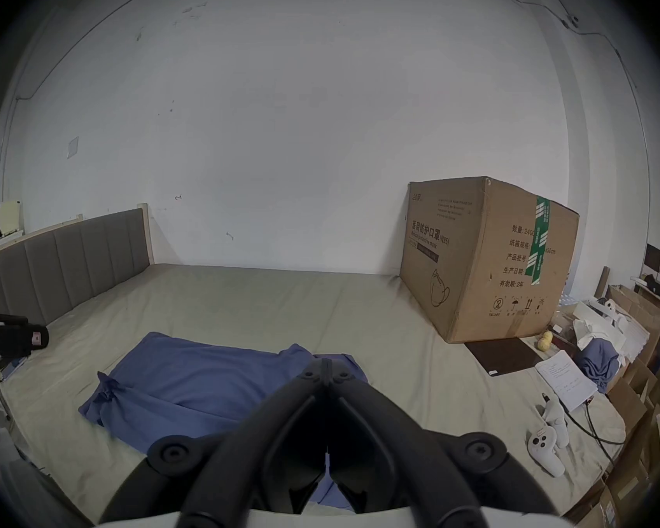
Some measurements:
Input: Distance of pixel [156, 379] from the lens?
Options: 215.0 centimetres | 118.3 centimetres | 65.1 centimetres | 35.8 centimetres
Output: 35.8 centimetres
Input: Distance of pixel [256, 245] from the lens?
Options: 113.0 centimetres | 58.4 centimetres
Output: 113.0 centimetres
Input: Distance of pixel [302, 150] from the lens?
Options: 50.8 centimetres | 98.9 centimetres | 192.6 centimetres
Output: 98.9 centimetres
Input: Distance of pixel [481, 243] from the lens?
Options: 518.0 centimetres | 109.1 centimetres | 50.1 centimetres | 237.7 centimetres
Output: 50.1 centimetres
Input: Distance of pixel [424, 364] from the lens?
Options: 91.9 centimetres | 167.4 centimetres | 50.4 centimetres
Output: 50.4 centimetres
Input: Distance of pixel [228, 247] from the lens?
Options: 112.9 centimetres | 64.6 centimetres | 197.0 centimetres
Output: 112.9 centimetres
Input: Could you estimate how far pixel [326, 275] is from the camera?
Options: 108.6 centimetres | 57.5 centimetres
Output: 108.6 centimetres
